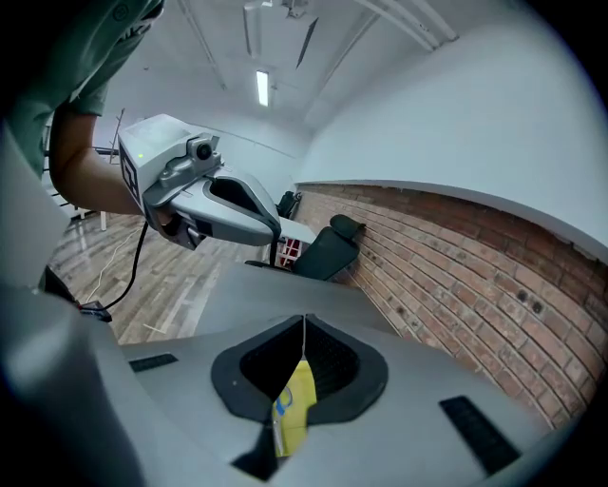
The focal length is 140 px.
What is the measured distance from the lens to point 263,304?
45.4 centimetres

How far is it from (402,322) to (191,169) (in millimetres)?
823

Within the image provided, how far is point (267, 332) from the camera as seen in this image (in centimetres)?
7.7

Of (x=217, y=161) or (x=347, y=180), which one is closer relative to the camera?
(x=217, y=161)

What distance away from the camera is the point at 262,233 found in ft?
0.40

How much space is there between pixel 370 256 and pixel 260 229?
2.833 ft

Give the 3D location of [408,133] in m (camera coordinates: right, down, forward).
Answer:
(0.576, -0.630, 0.577)

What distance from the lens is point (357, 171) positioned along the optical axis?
99.8 cm

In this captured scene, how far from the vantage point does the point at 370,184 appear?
3.067 feet

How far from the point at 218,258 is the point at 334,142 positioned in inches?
85.39

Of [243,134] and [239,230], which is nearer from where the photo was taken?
[239,230]

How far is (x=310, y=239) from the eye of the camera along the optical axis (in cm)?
147.7

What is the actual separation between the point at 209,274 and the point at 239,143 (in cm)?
346.5

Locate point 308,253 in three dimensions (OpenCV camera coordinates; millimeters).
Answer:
(19, 63, 1208)

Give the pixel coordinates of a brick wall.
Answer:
[456, 256]

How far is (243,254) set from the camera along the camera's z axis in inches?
81.04

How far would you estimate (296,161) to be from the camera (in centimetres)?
352.6

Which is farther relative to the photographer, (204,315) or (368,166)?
(368,166)
